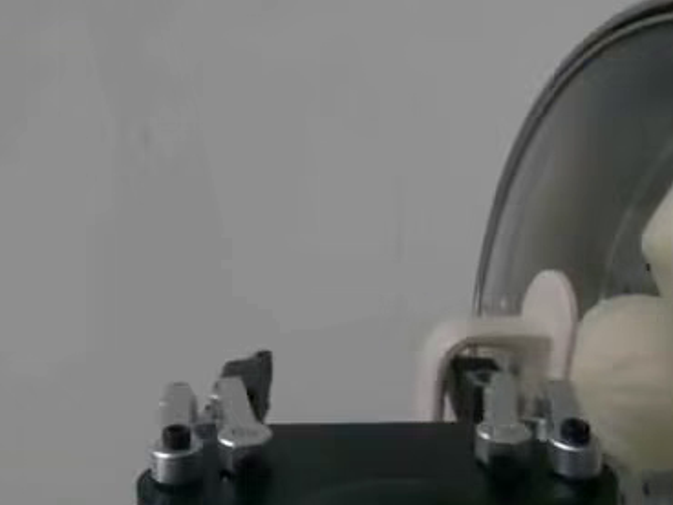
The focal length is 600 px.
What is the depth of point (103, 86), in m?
0.502
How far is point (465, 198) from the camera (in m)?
0.513
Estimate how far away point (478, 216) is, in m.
0.516
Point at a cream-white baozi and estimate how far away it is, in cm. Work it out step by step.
Location: (642, 370)
Endpoints: (640, 297), (648, 468)
Apparent size = √((648 - 640)² + (468 - 297)²) = 171 px
Physical size ≈ 7.3 cm
Distance = focal length · physical size / apparent size = 600 · 7.3 / 171 = 25.6 cm
